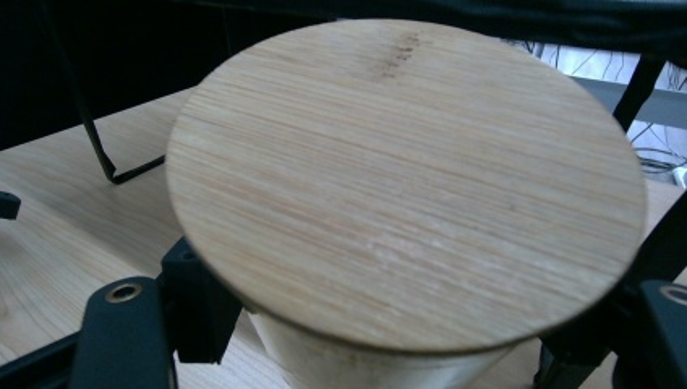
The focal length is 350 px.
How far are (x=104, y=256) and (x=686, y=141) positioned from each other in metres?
2.37

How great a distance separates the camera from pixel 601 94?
1.53 m

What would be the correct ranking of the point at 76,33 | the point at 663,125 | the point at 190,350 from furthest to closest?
the point at 663,125 > the point at 76,33 > the point at 190,350

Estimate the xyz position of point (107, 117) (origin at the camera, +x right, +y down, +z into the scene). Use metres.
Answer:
(-0.373, -0.124, 0.556)

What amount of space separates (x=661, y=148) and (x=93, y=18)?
252.7cm

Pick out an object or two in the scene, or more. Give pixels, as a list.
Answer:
- round bamboo lid (405, 177)

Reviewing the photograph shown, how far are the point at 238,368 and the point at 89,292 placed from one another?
0.481 feet

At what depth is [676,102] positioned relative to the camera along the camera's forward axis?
1463 mm

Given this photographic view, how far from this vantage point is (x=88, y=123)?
0.35 m

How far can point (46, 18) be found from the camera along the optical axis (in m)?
0.30

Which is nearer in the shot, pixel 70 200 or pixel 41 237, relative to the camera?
pixel 41 237

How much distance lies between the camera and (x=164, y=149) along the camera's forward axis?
18.59 inches

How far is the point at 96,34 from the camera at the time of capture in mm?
1131

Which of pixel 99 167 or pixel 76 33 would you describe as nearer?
pixel 99 167

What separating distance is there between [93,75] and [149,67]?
0.20 m

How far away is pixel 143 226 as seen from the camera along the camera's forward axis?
0.34 meters

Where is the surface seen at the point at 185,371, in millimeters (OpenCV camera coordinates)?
(-103, 116, 229)

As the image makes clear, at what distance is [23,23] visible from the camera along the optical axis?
97.7cm
